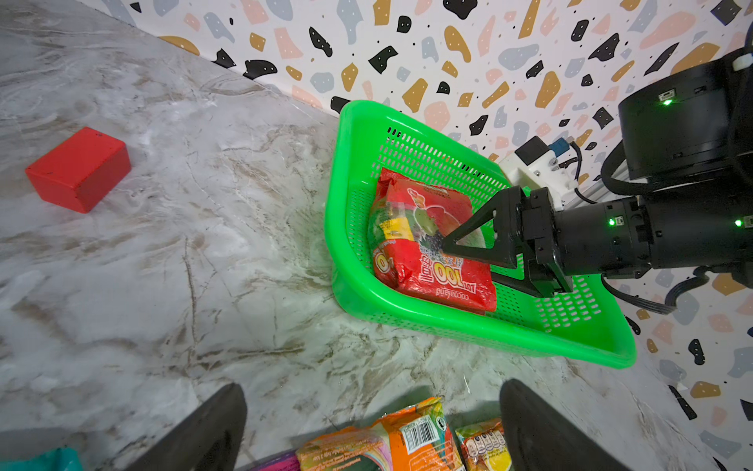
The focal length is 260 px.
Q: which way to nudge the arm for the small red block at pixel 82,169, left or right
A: left
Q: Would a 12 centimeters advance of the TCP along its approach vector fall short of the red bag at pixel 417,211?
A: yes
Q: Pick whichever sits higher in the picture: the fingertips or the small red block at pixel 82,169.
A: the small red block at pixel 82,169
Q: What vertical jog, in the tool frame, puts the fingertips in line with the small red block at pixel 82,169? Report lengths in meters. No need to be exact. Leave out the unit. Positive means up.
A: 0.05
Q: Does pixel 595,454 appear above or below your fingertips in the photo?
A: below
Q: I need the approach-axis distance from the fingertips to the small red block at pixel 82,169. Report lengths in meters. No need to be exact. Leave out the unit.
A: 0.13
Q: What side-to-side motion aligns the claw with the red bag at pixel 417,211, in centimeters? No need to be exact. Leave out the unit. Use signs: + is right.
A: 5
